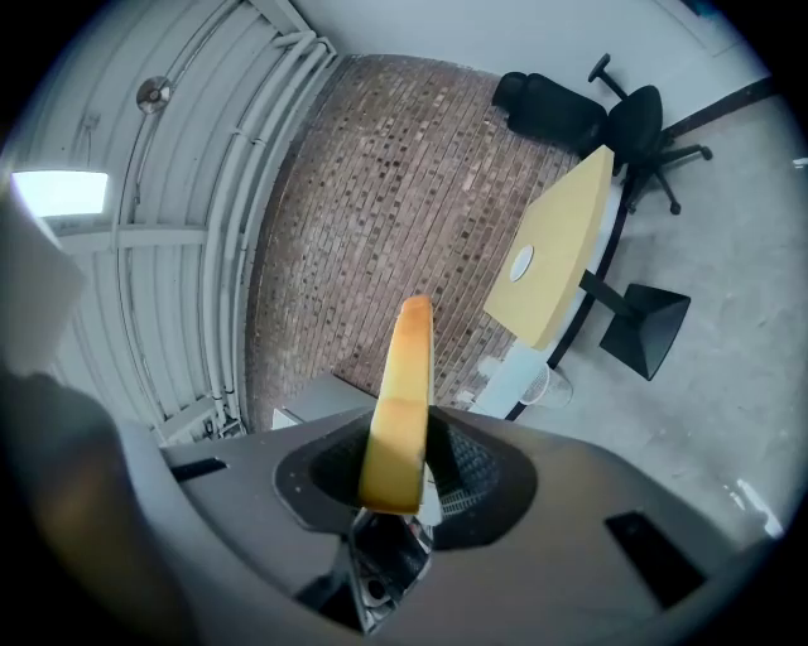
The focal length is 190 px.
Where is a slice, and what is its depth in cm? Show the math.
Location: (398, 405)
Edges: (377, 401), (429, 406)
Size in pixels = √((429 − 377)² + (406 − 401)²) = 52 px
True size ≈ 2.7 cm
Distance = focal length × true size ÷ size in pixels = 190 × 2.7 ÷ 52 = 9.9 cm
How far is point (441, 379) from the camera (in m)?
1.393
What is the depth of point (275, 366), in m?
1.743
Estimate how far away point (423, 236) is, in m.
1.166
